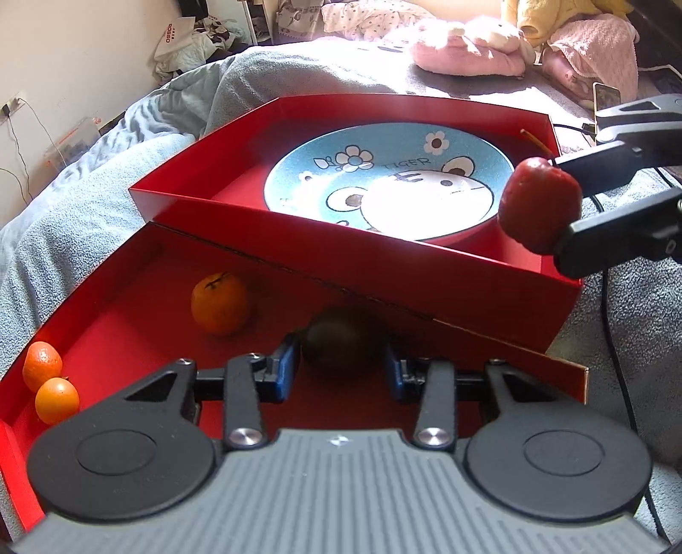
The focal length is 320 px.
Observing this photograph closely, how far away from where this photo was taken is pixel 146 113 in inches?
30.92

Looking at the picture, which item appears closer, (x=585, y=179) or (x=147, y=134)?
(x=585, y=179)

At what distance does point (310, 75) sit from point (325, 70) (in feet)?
0.077

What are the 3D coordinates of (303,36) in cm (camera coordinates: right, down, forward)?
(-23.9, -151.9, 166.9)

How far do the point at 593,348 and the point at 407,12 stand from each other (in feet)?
7.020

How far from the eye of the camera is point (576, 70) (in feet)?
1.947

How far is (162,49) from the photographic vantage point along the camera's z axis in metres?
1.528

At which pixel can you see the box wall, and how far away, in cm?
(426,277), 12.9 cm

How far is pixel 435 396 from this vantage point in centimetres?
7.7

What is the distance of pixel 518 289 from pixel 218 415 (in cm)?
15.5

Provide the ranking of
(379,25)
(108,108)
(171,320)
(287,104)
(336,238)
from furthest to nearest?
1. (379,25)
2. (108,108)
3. (287,104)
4. (171,320)
5. (336,238)

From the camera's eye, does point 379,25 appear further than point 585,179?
Yes

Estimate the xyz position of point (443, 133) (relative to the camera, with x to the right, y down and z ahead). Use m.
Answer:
(0.105, -0.137, 0.291)

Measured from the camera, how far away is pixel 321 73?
388mm

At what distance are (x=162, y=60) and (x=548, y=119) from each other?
2311 mm

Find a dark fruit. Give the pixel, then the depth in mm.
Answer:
(338,341), 138 mm

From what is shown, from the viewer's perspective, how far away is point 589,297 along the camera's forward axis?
154 mm

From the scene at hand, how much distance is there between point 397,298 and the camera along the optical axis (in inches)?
5.74

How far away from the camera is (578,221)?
0.073m
